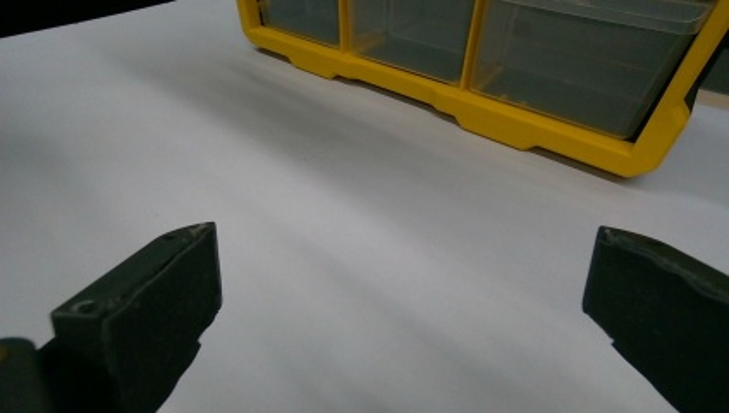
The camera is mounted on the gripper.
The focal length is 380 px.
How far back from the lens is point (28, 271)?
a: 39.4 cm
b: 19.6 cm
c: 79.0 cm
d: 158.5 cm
b

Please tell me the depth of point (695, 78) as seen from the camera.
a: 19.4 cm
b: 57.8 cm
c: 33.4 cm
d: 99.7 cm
a

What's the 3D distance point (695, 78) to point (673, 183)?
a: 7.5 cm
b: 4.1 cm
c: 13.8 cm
a

